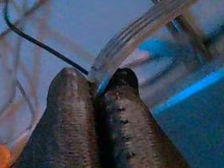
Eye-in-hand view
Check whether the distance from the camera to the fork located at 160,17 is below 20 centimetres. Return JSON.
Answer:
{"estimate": true}
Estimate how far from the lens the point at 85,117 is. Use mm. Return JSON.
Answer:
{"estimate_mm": 73}
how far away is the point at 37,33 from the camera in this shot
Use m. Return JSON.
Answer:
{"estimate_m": 0.505}
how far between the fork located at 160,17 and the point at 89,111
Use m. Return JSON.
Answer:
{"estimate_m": 0.040}
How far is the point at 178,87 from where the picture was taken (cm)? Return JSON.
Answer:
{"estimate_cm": 43.0}
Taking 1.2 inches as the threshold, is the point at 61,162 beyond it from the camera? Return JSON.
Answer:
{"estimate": true}
